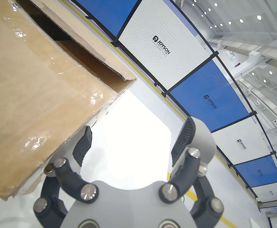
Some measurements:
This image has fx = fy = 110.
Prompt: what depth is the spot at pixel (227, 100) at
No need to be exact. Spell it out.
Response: Two hundred twenty centimetres.

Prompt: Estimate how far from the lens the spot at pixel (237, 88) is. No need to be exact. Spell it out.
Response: Two hundred one centimetres.

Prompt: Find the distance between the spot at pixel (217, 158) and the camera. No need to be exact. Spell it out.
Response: Two hundred sixty-three centimetres.

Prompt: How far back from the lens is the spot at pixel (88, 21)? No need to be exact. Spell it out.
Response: One hundred ninety-two centimetres.

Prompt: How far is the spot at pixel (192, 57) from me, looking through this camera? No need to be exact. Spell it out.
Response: One hundred ninety-five centimetres.

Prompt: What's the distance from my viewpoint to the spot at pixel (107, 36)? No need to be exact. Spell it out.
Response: Two hundred eleven centimetres.

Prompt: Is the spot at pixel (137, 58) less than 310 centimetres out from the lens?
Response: Yes.

